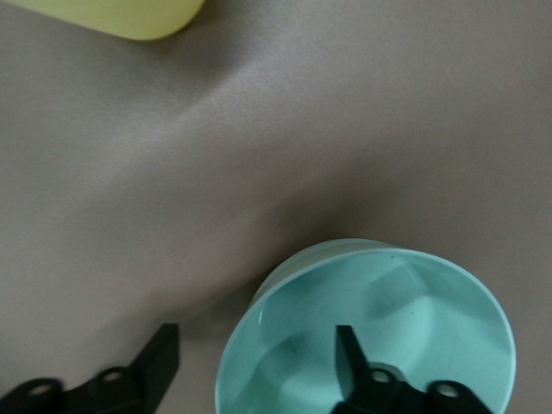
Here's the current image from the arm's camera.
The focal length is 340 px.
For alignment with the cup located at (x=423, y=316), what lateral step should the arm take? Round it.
Right 8 centimeters
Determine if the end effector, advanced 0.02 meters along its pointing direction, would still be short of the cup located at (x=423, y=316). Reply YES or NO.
NO
